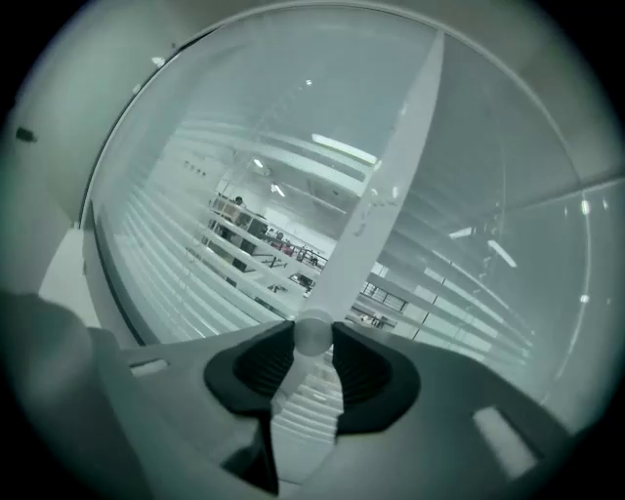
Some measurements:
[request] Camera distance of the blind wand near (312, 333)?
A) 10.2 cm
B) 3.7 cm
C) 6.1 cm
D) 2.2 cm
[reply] A) 10.2 cm
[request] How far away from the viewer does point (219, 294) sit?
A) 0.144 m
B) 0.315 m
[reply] A) 0.144 m
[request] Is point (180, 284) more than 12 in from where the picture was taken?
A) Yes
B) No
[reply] B) No
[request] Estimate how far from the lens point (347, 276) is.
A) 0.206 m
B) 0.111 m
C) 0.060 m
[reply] B) 0.111 m
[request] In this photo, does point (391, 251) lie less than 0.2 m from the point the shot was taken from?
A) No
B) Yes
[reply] B) Yes
